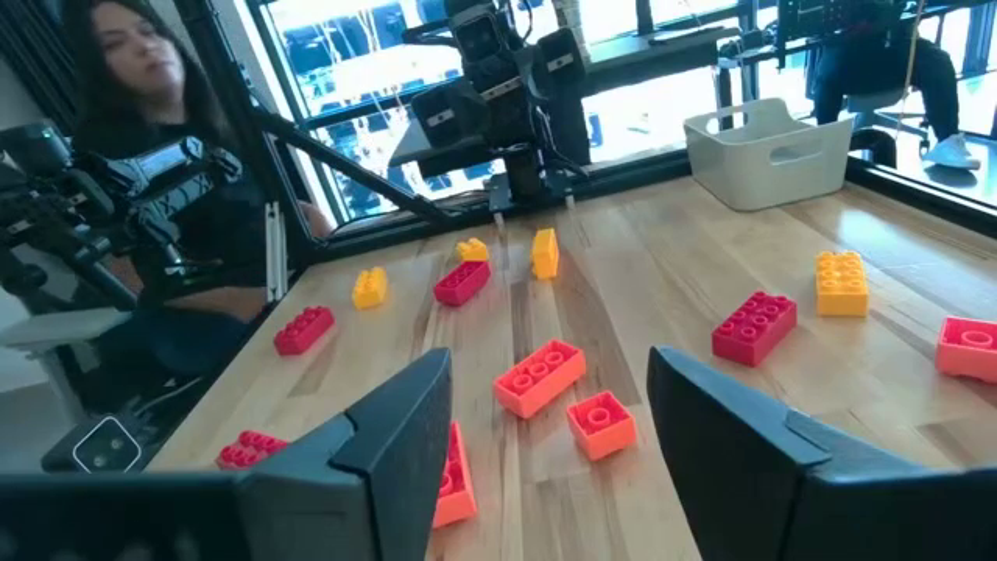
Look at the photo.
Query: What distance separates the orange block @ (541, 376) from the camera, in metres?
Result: 0.360
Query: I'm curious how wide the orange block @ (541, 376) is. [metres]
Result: 0.035
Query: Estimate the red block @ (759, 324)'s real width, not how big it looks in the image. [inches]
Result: 1.4
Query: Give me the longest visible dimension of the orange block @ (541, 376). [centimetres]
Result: 6.9
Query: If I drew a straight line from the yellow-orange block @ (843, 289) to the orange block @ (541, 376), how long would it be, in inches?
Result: 9.2
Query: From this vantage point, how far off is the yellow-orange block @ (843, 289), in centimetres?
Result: 37.1
